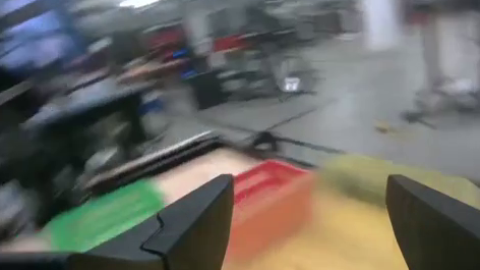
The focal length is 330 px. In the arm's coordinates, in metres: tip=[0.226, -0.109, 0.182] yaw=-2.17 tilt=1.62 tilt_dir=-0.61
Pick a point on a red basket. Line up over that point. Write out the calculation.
Red basket: pixel (263, 228)
Spot straight below the gripper: below the picture
Error right in the picture ~ -0.061 m
Error up in the picture ~ 0.239 m
Picture right, in the arm's axes = (cos(yaw), sin(yaw)) = (cos(-2.17), sin(-2.17)) = (-0.564, -0.826)
Picture up, in the arm's axes = (-sin(yaw), cos(yaw)) = (0.826, -0.564)
Move = error right * picture right + error up * picture up = -0.061 * (-0.564, -0.826) + 0.239 * (0.826, -0.564) = (0.232, -0.084) m
Goal = tip + move = (0.226, -0.109) + (0.232, -0.084) = (0.458, -0.193) m
Distance to move = sqrt(0.232**2 + (-0.084)**2) = 0.247 m
Lined up already (within 0.02 m)? 0.247 >= 0.02, so no
